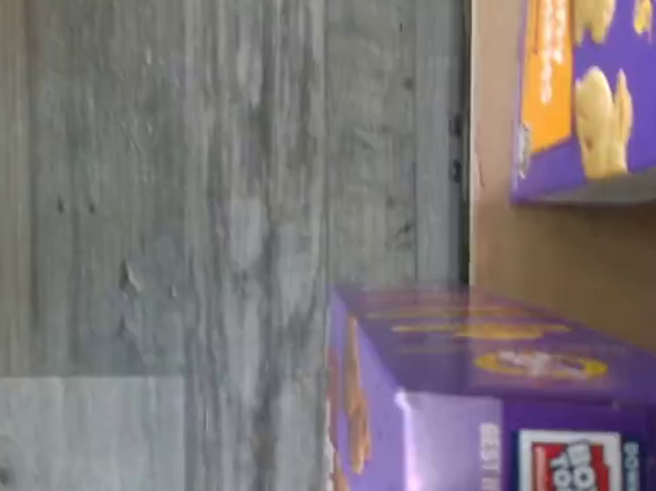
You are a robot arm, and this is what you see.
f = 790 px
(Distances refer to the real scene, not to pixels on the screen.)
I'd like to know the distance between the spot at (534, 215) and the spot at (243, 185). about 15 cm
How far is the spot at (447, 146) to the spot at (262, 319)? about 13 cm
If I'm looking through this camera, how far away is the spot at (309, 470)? about 41 cm
